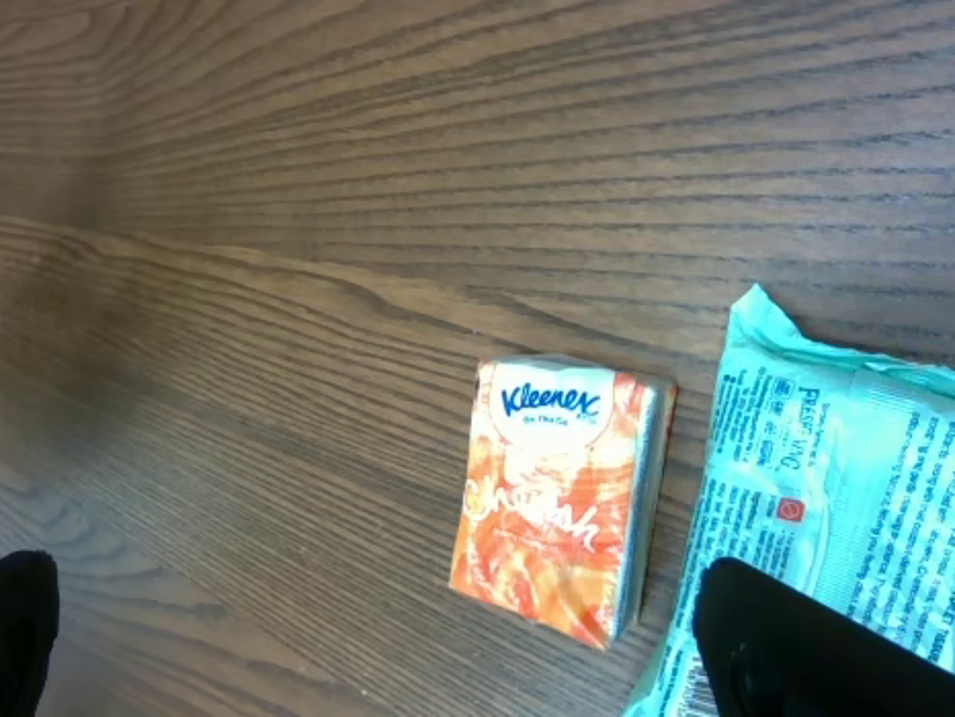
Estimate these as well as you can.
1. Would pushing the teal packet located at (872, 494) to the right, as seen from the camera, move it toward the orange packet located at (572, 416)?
no
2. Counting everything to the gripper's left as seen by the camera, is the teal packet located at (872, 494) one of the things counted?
no
